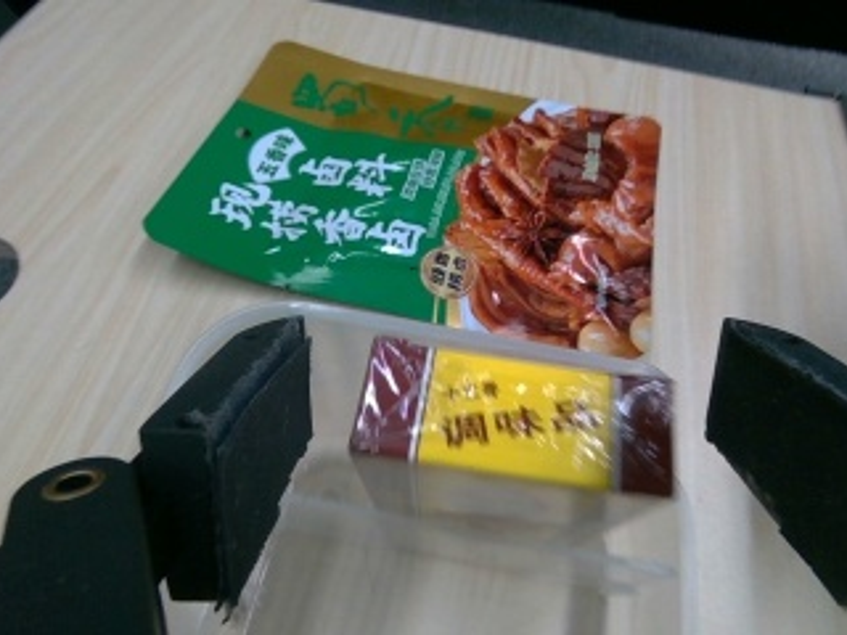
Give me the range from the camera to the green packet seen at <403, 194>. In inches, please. about 11.1 in
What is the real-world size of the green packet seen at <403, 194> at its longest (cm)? about 22.8 cm
